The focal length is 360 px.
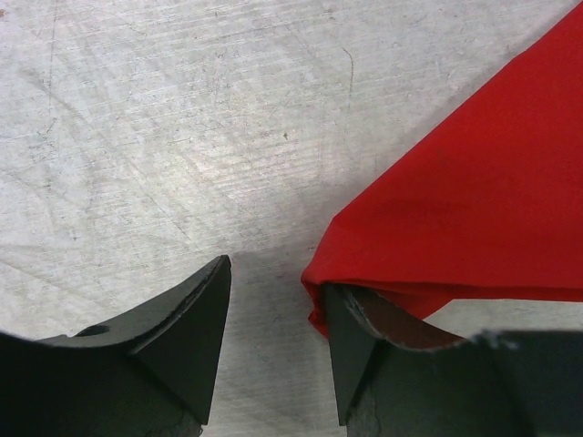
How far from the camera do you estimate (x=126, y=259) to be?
0.16 metres

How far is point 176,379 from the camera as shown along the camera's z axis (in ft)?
0.27

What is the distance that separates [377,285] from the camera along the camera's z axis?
0.369 ft

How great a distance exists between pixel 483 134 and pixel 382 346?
0.338 feet

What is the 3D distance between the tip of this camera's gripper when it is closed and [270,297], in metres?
0.02

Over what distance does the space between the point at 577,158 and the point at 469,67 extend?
0.177 ft

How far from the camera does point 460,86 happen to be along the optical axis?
0.482 ft

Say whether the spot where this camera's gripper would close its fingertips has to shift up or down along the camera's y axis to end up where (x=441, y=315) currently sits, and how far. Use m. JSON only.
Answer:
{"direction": "down", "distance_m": 0.023}

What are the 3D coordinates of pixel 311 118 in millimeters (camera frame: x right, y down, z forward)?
(9, -44, 151)

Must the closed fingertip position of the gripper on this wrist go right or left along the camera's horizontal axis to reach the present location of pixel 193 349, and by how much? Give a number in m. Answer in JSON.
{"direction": "left", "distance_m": 0.020}

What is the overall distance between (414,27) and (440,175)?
6.5 centimetres

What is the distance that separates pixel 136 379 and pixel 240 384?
0.370 ft

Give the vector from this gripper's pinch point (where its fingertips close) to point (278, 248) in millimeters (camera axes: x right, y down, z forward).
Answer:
(0, -6, 7)

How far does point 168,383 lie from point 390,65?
14.0cm

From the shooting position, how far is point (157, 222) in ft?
0.52

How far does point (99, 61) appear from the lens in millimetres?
154

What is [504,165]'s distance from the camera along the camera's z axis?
5.06 inches

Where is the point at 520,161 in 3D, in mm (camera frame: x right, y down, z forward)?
(83, -22, 128)

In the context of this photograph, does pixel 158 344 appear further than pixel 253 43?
No

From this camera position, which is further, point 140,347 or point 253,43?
point 253,43

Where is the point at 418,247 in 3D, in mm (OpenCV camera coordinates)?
(45, 9, 126)

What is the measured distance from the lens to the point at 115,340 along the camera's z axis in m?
0.06

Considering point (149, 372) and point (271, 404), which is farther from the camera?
point (271, 404)

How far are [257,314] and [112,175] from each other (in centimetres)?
8.9

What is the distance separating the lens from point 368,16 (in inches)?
5.77
